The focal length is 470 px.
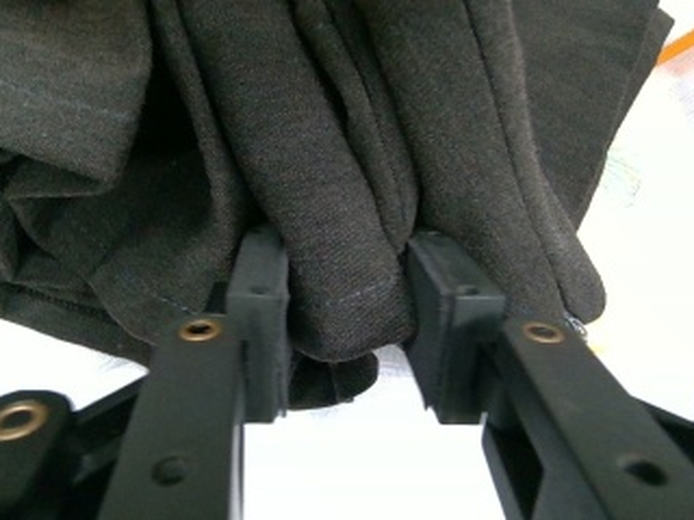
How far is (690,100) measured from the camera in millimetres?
216

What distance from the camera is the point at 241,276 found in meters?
0.068

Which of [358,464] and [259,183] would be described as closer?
[259,183]

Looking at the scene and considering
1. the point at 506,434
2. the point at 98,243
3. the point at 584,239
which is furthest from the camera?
the point at 584,239

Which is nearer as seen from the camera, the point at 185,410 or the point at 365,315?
the point at 185,410

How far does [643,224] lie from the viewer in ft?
0.631

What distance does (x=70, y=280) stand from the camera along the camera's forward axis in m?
0.099

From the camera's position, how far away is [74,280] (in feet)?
0.326

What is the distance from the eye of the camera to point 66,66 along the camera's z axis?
68mm

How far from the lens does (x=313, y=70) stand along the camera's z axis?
0.260 ft

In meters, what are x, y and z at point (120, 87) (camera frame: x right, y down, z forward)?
(-0.036, -0.027, 0.071)

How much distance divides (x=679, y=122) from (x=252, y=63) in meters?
0.210

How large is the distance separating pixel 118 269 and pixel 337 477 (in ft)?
0.292

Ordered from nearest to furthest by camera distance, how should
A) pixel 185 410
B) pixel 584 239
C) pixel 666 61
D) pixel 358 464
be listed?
pixel 185 410, pixel 358 464, pixel 584 239, pixel 666 61

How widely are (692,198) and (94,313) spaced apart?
226 mm

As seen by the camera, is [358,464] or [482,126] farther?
[358,464]

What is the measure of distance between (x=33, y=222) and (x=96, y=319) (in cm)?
2.8

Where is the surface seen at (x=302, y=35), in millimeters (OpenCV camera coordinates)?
(-8, -38, 79)

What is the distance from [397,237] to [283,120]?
2.9 cm

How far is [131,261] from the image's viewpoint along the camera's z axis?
9.5 centimetres

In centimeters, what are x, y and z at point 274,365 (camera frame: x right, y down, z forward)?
(-1.1, 1.5, 6.7)

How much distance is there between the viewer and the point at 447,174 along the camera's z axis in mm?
86

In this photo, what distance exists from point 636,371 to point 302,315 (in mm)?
149
